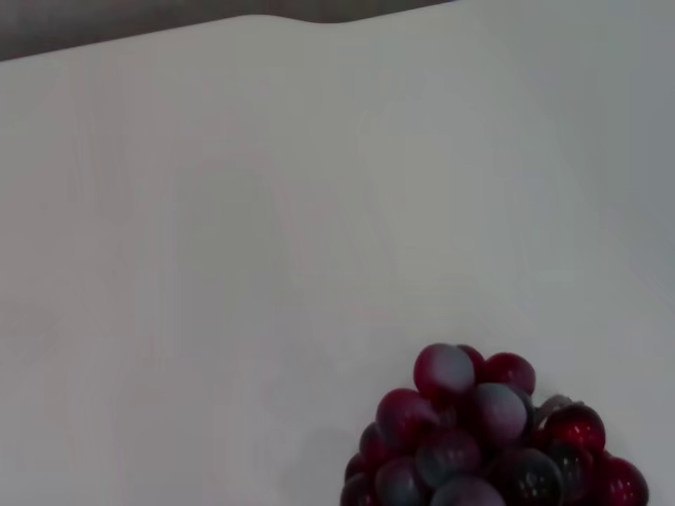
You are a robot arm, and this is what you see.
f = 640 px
- I'd like the distance from the camera to the surface at (398,76).
a) 76.0cm b) 156.0cm c) 320.1cm d) 37.1cm
- d
- How far does the surface at (60,406) lie from the point of view of this shot?
a) 16.3cm b) 42.7cm c) 26.4cm d) 10.1cm
- c
- How far does the surface at (398,76) sit from the surface at (349,266)?
a) 7.6cm b) 13.4cm c) 42.0cm d) 23.7cm
- b
- How far back from the lens is the surface at (577,271)?
a) 14.1cm b) 29.2cm c) 6.8cm
- b
- i need the depth for the surface at (15,134)
a) 35.7cm b) 22.5cm c) 14.2cm d) 56.5cm
- a
- Please tell me the depth of the surface at (349,266) as seen from the camera.
a) 29.7cm b) 63.8cm c) 13.9cm d) 6.5cm
- a
